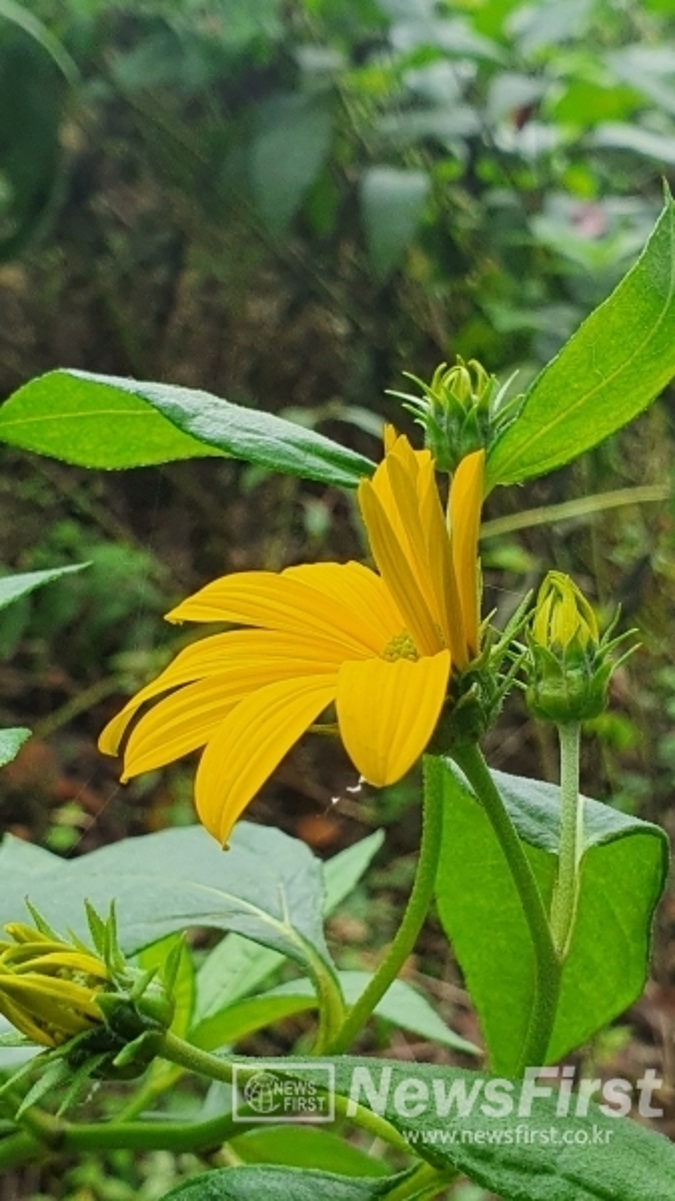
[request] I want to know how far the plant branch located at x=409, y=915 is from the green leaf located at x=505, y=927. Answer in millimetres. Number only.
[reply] 35
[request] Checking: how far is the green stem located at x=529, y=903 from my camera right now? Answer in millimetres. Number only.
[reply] 284
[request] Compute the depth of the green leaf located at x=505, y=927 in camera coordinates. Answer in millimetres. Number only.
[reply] 342
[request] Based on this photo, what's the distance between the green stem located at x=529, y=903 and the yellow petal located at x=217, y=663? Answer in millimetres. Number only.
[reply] 58
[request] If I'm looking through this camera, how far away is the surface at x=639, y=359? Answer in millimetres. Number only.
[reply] 284
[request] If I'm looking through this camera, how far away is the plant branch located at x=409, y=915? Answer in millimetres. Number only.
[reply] 312
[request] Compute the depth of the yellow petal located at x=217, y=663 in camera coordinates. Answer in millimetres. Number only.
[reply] 281
